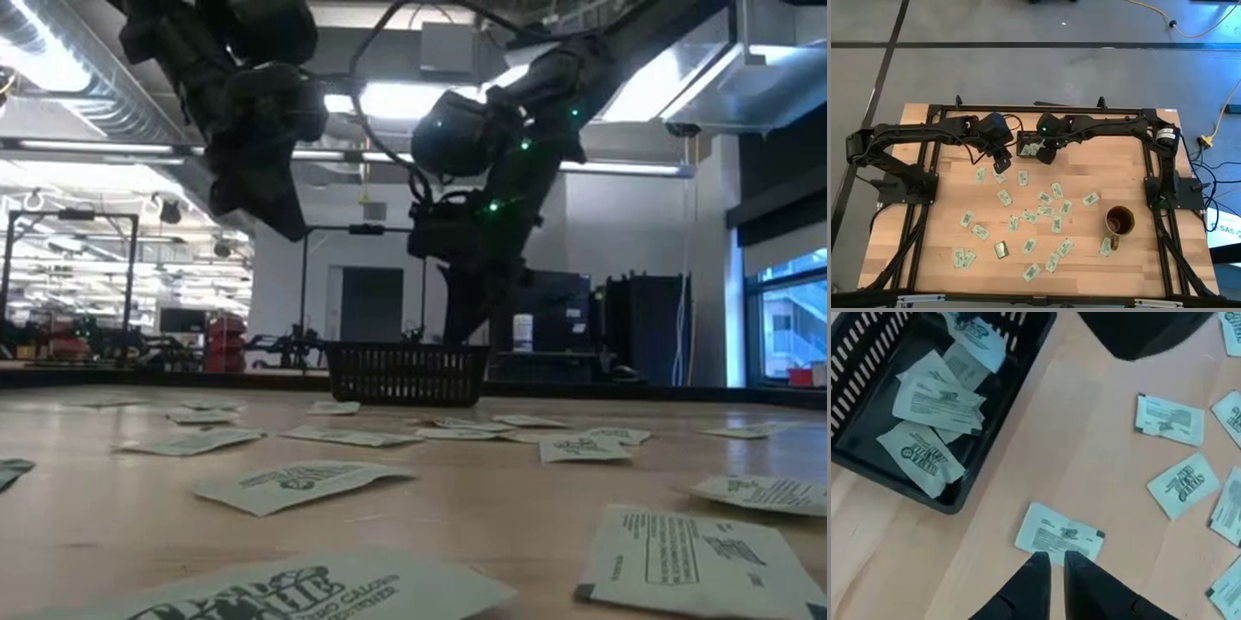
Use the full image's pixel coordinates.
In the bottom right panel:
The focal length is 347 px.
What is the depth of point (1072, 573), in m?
0.089
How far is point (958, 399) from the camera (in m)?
0.245
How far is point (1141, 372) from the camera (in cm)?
29.5
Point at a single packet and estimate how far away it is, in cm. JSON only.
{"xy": [1061, 533], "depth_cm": 25.3}
